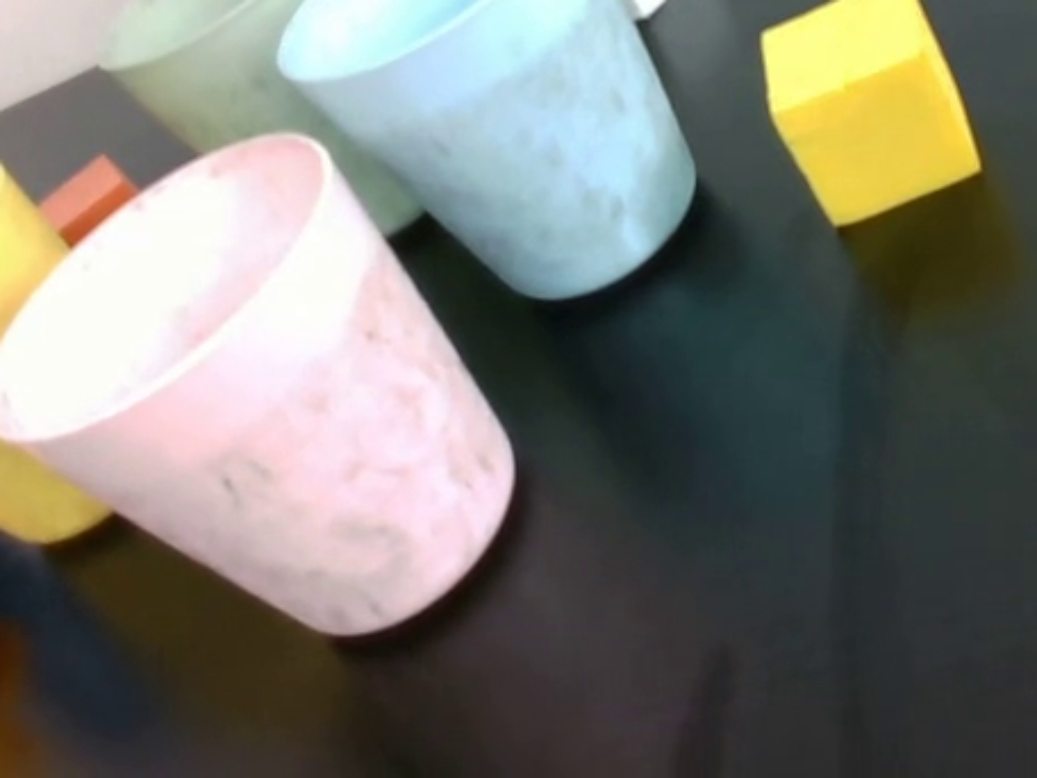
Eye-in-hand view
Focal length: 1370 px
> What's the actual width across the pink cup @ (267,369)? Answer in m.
To grasp the pink cup @ (267,369), the gripper must open about 0.067 meters.
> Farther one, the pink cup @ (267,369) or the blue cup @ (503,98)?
Looking at the pink cup @ (267,369) and the blue cup @ (503,98), the one further back is the blue cup.
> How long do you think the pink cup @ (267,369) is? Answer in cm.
The estimated length of the pink cup @ (267,369) is 10.5 centimeters.
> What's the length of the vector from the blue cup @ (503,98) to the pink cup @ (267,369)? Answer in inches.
The actual distance between the blue cup @ (503,98) and the pink cup @ (267,369) is close to 3.4 inches.
